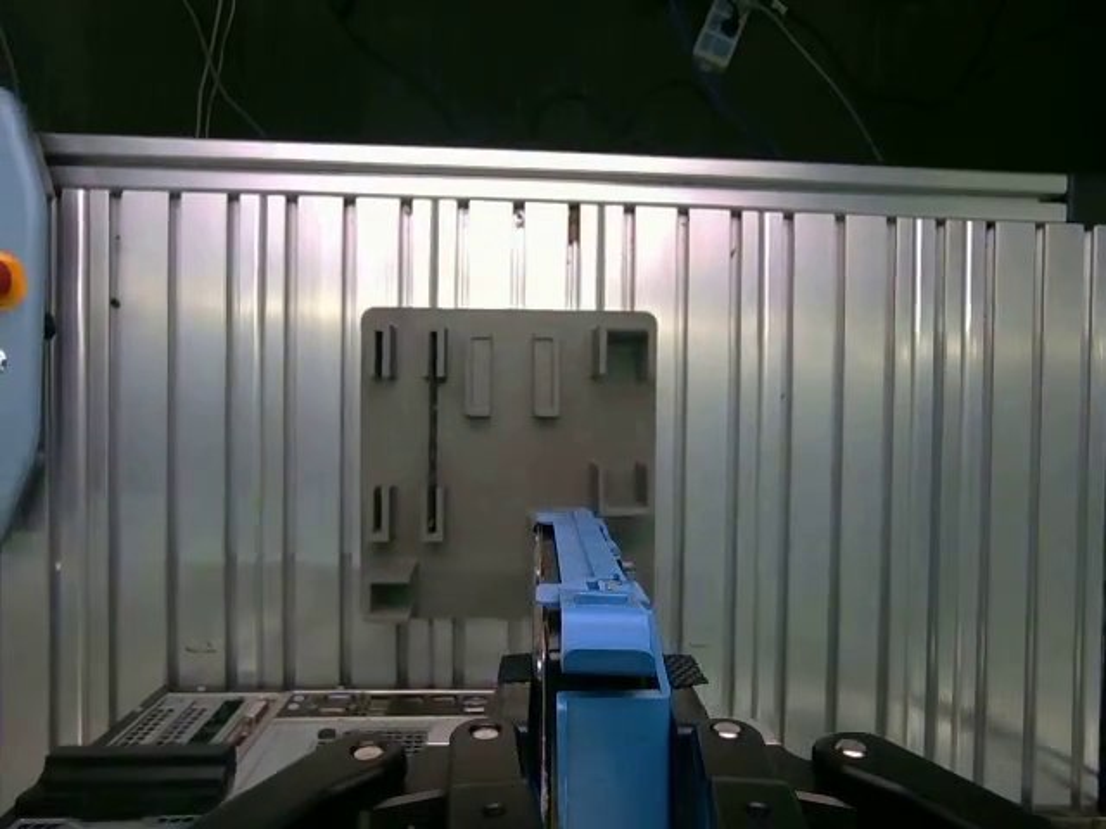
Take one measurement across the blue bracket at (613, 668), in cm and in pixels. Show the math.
True span ≈ 1.9 cm
Edges: (563, 674), (662, 664)
Span in pixels = √((662 - 563)² + (674 - 664)²) = 100 px
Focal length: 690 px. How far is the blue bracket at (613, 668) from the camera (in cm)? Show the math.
Depth = focal length × true span / span in pixels = 690 × 1.9 / 100 = 13.1 cm
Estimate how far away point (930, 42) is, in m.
1.37
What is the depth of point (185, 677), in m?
0.48
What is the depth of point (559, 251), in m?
0.49
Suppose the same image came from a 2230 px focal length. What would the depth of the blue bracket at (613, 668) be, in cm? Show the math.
Depth = focal length × true span / span in pixels = 2230 × 1.9 / 100 = 42.4 cm
